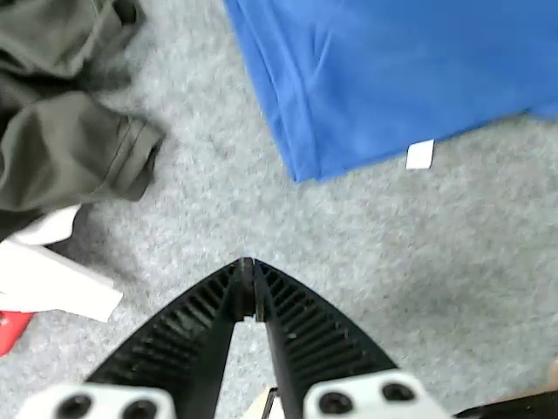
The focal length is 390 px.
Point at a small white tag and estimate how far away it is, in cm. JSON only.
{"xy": [418, 154], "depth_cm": 23.7}
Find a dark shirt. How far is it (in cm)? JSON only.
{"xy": [71, 131], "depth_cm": 20.9}
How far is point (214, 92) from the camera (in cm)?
23.9
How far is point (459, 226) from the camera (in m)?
0.248
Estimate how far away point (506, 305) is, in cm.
25.6
